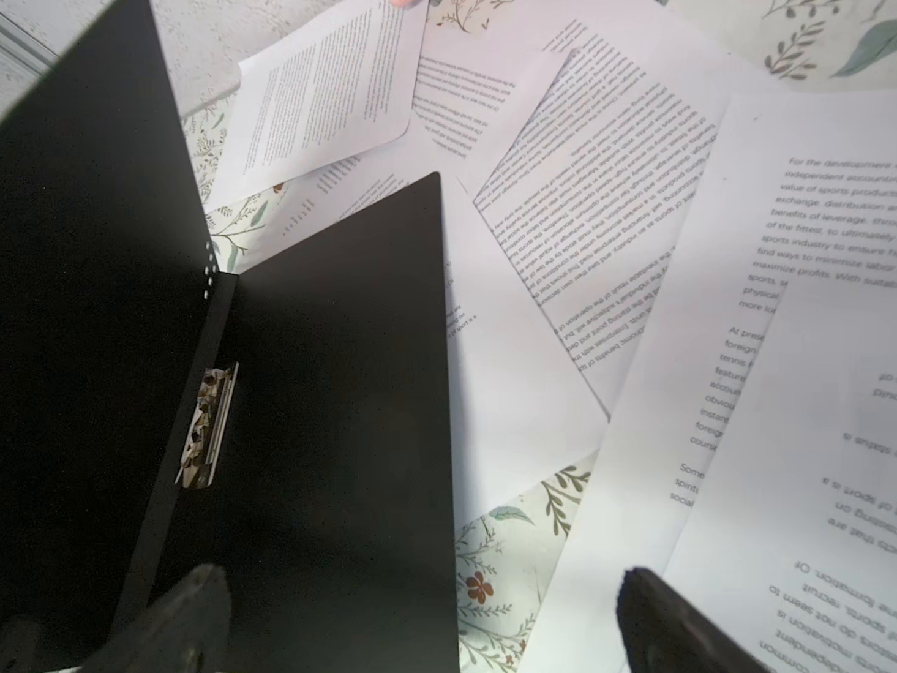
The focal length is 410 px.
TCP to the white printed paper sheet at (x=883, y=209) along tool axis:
11.8 centimeters.
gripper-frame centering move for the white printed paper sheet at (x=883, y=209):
19.8 centimeters right, 6.2 centimeters up.
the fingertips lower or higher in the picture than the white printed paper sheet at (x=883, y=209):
Lower.
